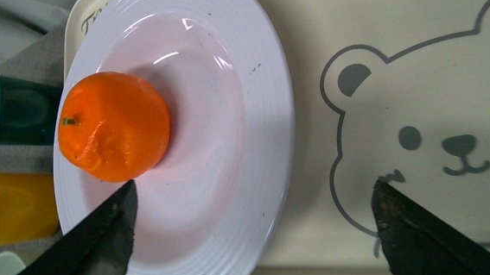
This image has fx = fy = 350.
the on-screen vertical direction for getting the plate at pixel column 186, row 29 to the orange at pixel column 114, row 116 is down
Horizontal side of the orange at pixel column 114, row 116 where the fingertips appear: right
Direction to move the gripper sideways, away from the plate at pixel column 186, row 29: right.
